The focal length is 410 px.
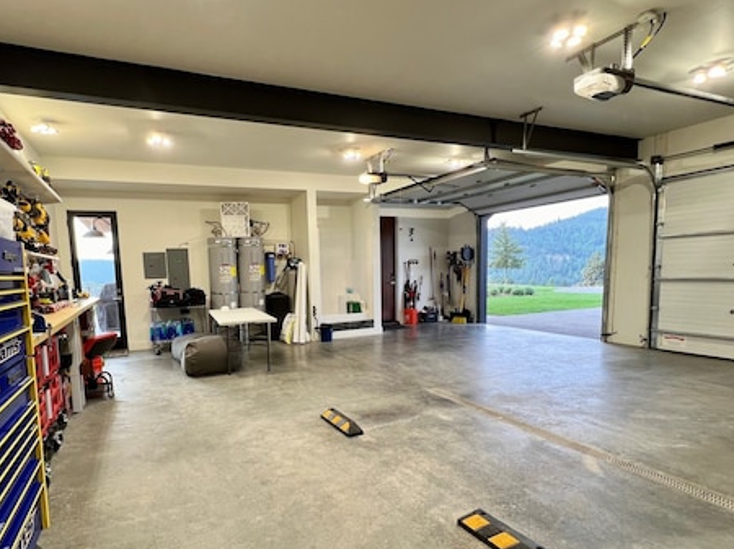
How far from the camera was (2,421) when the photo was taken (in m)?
1.37

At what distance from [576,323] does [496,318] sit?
1805mm

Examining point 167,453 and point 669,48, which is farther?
point 669,48

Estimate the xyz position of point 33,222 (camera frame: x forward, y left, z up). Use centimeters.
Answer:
(358, 315, 49)

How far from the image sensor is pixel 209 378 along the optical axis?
497 centimetres

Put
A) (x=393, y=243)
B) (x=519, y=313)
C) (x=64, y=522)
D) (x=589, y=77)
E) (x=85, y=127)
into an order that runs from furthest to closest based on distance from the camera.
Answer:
(x=519, y=313)
(x=393, y=243)
(x=85, y=127)
(x=589, y=77)
(x=64, y=522)

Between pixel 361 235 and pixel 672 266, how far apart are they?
5.15m

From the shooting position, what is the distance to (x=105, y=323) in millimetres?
6921

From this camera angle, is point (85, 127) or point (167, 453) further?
point (85, 127)

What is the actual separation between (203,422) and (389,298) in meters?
7.02

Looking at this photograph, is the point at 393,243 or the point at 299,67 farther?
the point at 393,243

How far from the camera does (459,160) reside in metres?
7.05

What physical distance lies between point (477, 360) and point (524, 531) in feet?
13.3

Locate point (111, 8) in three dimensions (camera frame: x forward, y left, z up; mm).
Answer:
(2751, 1714, 1750)

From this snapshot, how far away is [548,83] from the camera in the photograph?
4526 mm

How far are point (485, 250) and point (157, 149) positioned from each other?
7.51 metres

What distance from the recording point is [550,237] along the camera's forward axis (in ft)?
71.1

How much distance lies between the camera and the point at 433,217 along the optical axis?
1073 centimetres

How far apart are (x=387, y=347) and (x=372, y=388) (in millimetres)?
2497

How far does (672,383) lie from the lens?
4.87 m

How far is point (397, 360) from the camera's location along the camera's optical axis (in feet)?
19.7

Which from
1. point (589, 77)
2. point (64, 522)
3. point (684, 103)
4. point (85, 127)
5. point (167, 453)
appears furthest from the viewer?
point (684, 103)

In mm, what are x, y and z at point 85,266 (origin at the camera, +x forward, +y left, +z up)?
(6743, 4987, 132)
